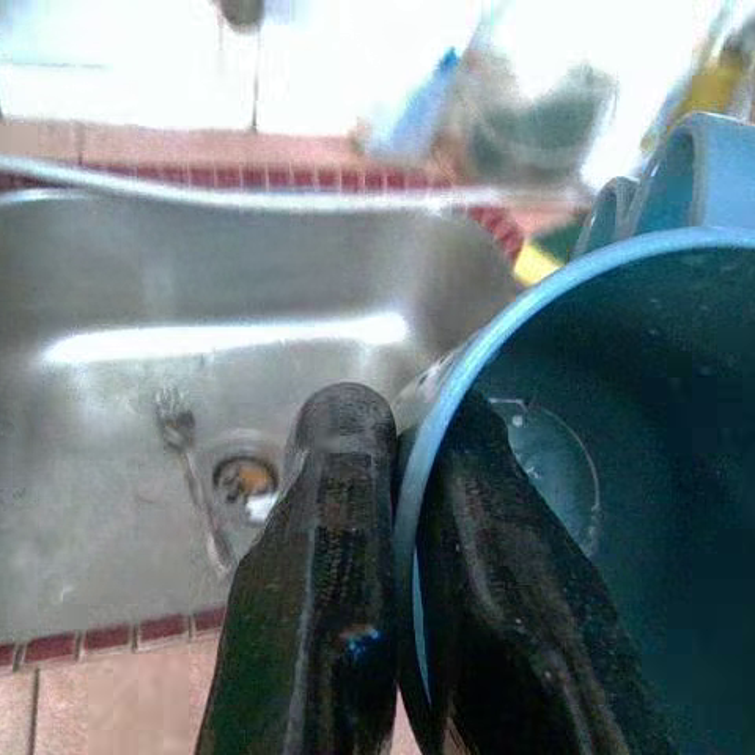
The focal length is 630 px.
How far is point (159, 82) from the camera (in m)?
0.484
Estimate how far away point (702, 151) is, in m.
0.100
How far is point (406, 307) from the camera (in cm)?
56.9
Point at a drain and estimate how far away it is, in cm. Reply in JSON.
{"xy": [243, 478], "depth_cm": 48.4}
